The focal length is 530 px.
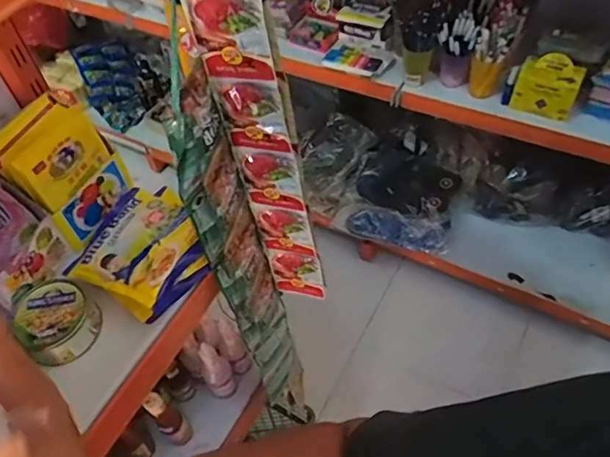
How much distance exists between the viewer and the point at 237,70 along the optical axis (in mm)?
435

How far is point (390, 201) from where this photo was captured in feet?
4.65

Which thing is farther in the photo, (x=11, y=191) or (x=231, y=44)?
(x=11, y=191)

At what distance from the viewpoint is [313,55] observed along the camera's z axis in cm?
128.8

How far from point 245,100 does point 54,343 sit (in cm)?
29.8

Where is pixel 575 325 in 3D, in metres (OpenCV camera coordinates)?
(0.678, 0.243, 1.356)

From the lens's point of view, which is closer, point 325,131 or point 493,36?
point 493,36

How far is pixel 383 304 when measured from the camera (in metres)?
1.62

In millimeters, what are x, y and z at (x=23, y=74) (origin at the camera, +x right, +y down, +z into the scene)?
(-339, -185, 617)

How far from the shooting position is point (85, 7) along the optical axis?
1.51m

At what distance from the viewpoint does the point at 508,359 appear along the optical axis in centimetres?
152.7

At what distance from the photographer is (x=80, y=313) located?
0.51 metres

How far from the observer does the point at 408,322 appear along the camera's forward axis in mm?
1619

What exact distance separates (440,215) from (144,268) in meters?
1.04

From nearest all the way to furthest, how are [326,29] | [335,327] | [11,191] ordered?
[11,191], [326,29], [335,327]

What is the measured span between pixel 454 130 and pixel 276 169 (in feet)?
3.46

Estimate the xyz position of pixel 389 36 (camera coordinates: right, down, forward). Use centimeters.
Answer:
(20.1, -45.9, 126.3)

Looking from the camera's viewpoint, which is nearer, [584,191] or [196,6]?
[196,6]

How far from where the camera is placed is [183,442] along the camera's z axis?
2.721 ft

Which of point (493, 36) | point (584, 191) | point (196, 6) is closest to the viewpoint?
point (196, 6)

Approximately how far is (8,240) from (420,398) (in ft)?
4.74

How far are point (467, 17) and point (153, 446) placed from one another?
1.04 m

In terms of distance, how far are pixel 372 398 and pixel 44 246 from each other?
1379 mm
